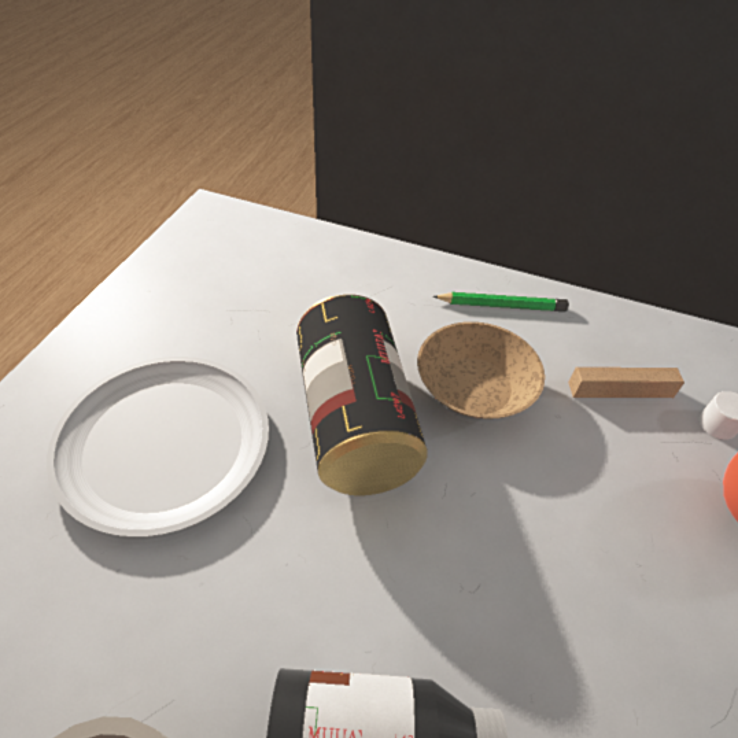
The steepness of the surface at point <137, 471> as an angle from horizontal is 0°.
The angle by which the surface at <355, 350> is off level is 1°.
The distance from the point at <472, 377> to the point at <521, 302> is 0.093 m.
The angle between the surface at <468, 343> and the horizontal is 51°.
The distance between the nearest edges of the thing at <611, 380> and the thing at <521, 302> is 0.073 m.
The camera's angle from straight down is 41°.
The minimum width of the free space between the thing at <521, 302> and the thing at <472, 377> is 0.047 m.
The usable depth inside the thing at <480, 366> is 0.021 m.
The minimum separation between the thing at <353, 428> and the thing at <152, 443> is 0.030 m.
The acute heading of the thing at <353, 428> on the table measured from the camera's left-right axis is 79°.
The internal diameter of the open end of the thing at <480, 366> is 0.085 m.
